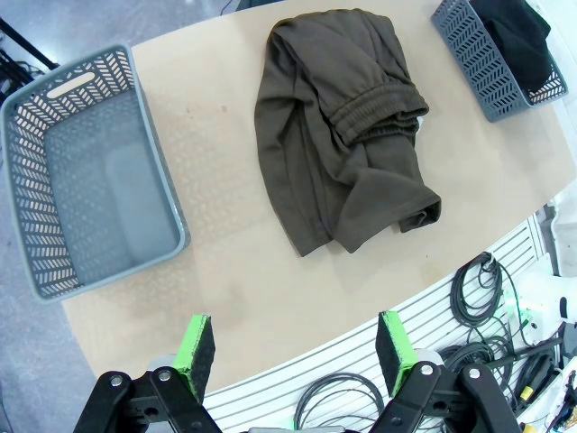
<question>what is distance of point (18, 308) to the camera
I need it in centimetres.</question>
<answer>115.7 cm</answer>
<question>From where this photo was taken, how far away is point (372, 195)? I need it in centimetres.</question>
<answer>43.1 cm</answer>
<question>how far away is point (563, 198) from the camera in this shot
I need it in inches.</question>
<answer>57.4 in</answer>
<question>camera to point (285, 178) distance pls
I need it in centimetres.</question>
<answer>49.0 cm</answer>
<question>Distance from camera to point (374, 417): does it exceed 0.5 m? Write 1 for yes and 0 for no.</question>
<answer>1</answer>
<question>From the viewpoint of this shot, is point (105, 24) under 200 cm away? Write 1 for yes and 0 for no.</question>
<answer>1</answer>
